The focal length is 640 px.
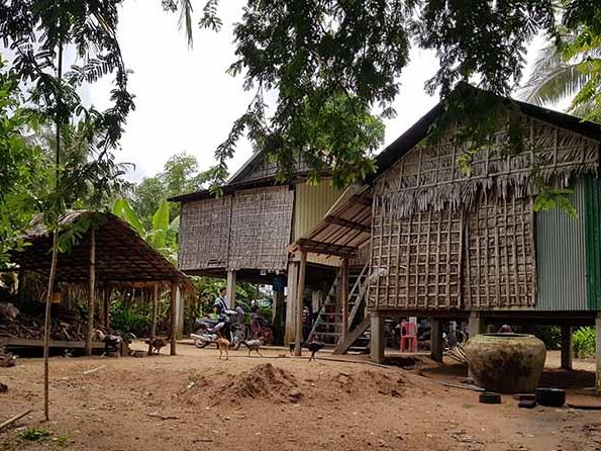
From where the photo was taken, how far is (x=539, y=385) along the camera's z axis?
11.7 meters

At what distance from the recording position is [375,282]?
12.6 metres

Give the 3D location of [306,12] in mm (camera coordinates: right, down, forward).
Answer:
(52, -1814, 5461)

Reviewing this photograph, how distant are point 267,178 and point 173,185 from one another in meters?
12.6

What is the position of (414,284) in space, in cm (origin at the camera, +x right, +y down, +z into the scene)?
(216, 112, 1207)

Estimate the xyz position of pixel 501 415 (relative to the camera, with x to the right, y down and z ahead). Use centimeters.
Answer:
(265, 249, 841)

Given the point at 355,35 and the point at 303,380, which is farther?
the point at 303,380

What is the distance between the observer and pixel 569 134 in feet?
34.7

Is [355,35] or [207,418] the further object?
[207,418]

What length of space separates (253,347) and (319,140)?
676 cm

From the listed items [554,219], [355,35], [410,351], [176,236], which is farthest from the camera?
[176,236]

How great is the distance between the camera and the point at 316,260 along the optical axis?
1837cm

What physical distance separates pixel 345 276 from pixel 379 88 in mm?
9280

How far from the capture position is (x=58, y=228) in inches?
239

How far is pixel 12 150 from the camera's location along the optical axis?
8.91 meters

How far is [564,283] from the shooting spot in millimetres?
10474

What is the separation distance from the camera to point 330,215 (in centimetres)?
1325

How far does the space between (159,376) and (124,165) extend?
4.77m

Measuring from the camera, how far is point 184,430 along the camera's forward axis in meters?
6.68

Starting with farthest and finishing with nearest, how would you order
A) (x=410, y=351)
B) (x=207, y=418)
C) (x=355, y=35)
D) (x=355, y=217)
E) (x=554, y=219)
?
(x=410, y=351), (x=355, y=217), (x=554, y=219), (x=207, y=418), (x=355, y=35)

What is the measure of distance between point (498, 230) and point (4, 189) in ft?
26.1

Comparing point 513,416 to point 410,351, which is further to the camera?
point 410,351

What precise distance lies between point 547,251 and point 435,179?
2.48 meters
